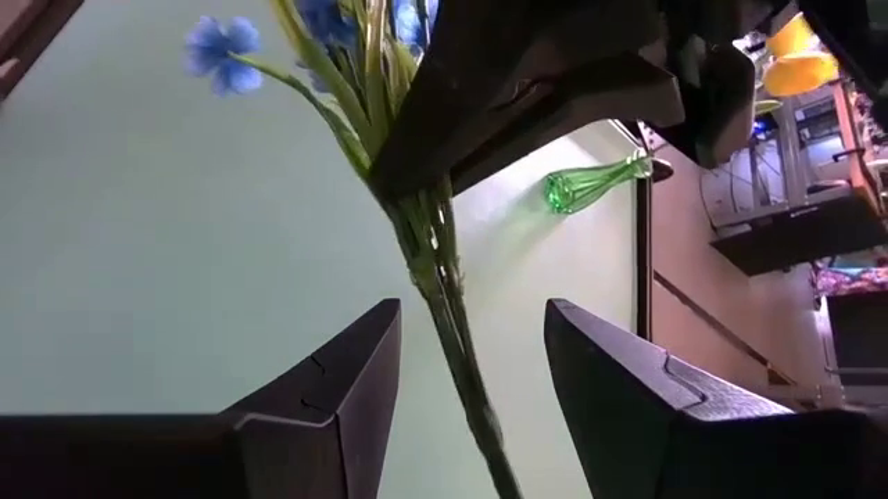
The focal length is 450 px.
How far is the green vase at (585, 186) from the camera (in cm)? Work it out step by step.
Physical size ≈ 13.8 cm
Edge pixels: (545, 197), (651, 169)
Size in pixels = √((651 - 545)² + (197 - 169)²) = 110 px
Depth = focal length × physical size / size in pixels = 450 × 13.8 / 110 = 56.5 cm
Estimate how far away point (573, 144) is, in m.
0.70
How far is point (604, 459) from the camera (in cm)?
8.0
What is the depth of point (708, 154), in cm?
15.8
